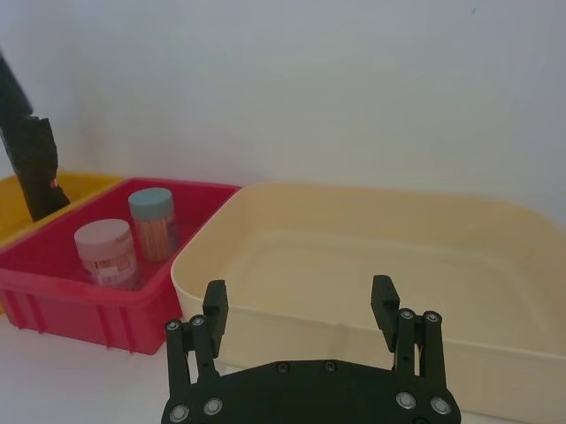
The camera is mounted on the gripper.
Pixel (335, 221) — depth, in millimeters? 469 millimetres
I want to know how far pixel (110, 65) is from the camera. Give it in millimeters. 466 millimetres
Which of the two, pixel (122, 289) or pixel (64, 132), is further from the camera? pixel (64, 132)
